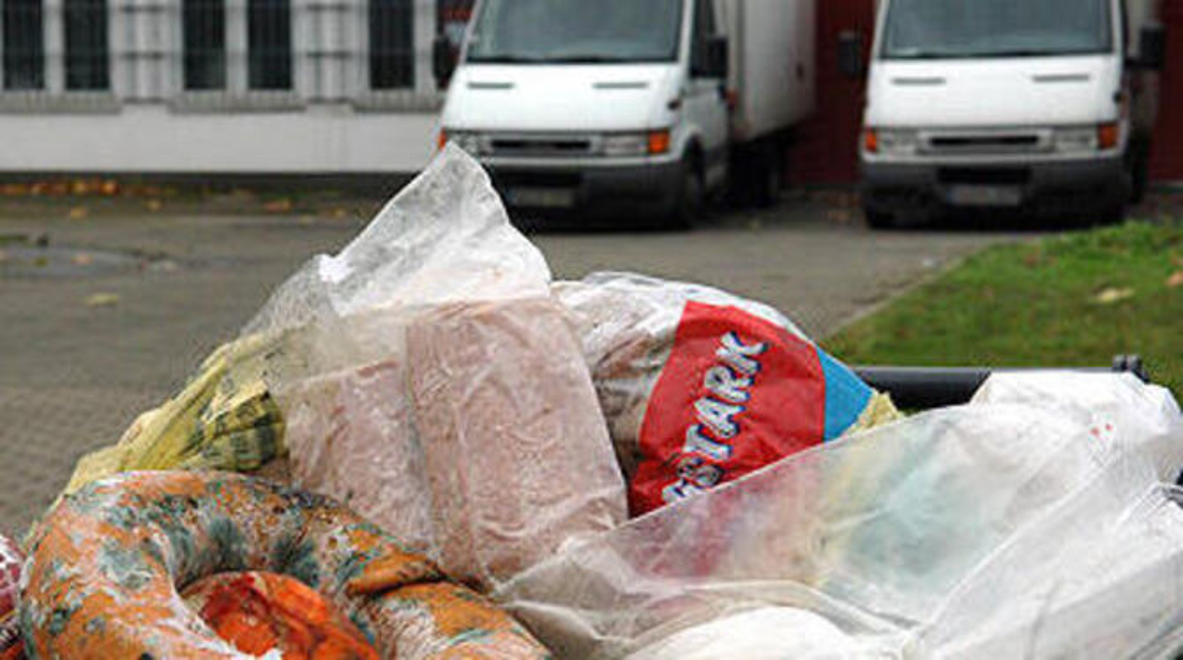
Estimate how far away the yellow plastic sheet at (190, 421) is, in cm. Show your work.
Edges: (69, 478), (284, 450)
Real size ~ 36.0 cm
Apparent size = sqrt((284 - 69)**2 + (478 - 450)**2) = 217 px
Focal length ~ 2230 px
Depth = focal length * real size / apparent size = 2230 * 36.0 / 217 = 370.0 cm
